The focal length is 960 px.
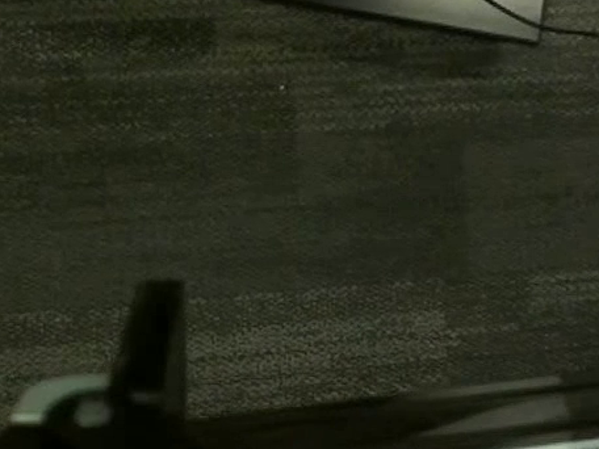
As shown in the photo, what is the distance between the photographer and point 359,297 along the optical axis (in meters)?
1.03

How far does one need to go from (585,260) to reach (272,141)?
38.4 cm

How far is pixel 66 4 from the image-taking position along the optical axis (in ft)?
3.18

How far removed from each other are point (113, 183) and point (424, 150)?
337 millimetres

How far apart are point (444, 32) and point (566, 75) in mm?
157

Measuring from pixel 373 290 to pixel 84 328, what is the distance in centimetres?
30.8

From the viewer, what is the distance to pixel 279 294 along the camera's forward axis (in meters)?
1.01

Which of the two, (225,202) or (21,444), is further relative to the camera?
(225,202)

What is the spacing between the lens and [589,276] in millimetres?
1101

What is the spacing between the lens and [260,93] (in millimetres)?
1015

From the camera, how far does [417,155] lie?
3.465 ft

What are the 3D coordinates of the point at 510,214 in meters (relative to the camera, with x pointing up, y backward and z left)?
(0.010, -1.081, -0.234)

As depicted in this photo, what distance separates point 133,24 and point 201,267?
10.10 inches

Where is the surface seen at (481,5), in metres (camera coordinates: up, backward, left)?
(0.231, -1.040, -0.192)

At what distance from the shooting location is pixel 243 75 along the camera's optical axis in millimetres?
1011

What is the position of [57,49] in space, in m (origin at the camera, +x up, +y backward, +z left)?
(0.175, -0.967, 0.242)

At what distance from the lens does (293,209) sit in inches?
40.20

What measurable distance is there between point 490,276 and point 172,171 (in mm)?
369

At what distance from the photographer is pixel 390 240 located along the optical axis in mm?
1046

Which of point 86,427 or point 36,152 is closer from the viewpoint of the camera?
point 86,427

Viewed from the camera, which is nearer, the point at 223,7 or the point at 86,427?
the point at 86,427
